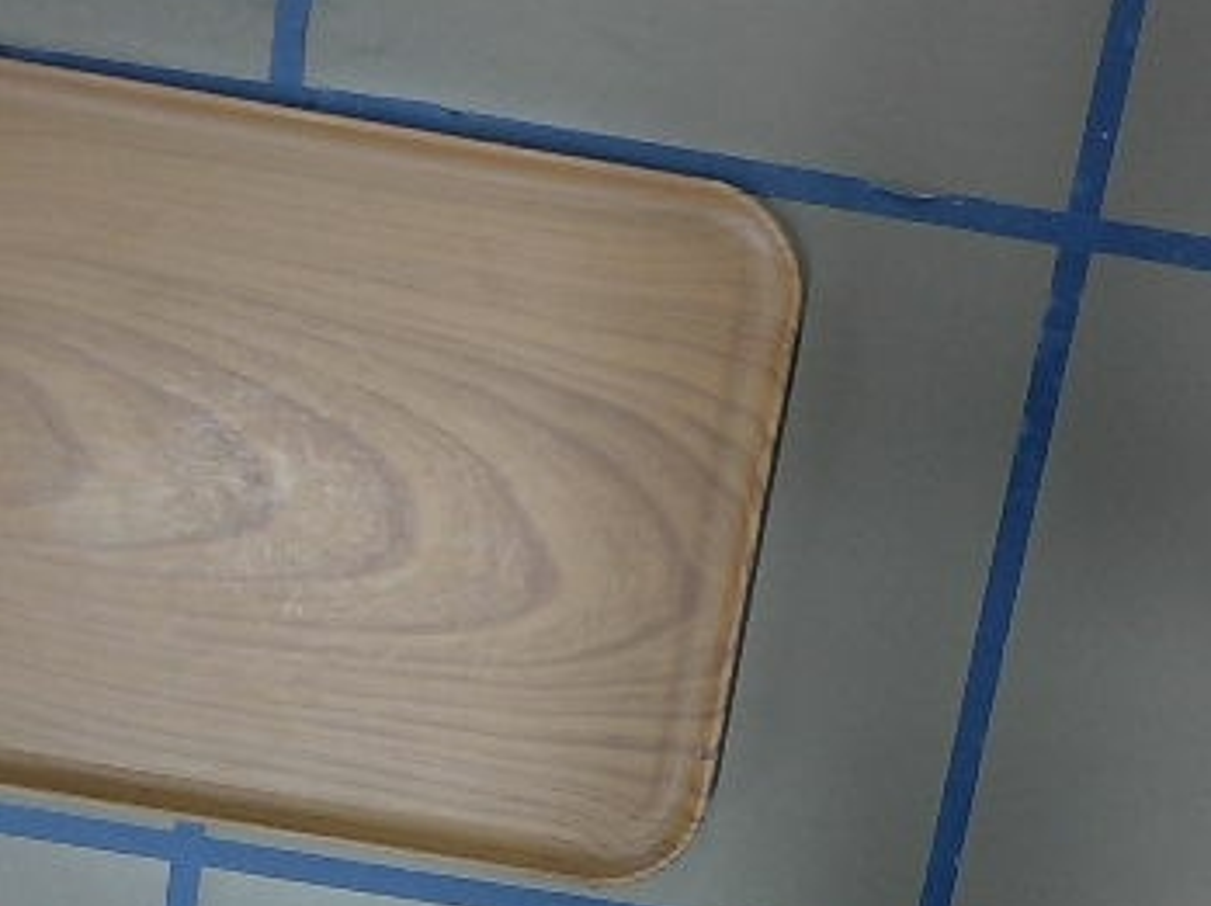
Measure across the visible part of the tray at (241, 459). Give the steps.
True size ≈ 22.4 cm
Edge pixels: (187, 813), (304, 114)
Size in pixels = sqrt((304 - 187)^2 + (813 - 114)^2) = 709 px
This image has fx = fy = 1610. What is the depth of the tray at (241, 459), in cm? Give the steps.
Depth = focal length * true size / size in pixels = 1610 * 22.4 / 709 = 50.9 cm
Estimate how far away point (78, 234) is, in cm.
48.8
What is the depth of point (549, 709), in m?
0.51
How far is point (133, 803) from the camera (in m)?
0.52
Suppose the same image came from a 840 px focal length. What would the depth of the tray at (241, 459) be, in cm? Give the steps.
Depth = focal length * true size / size in pixels = 840 * 22.4 / 709 = 26.5 cm
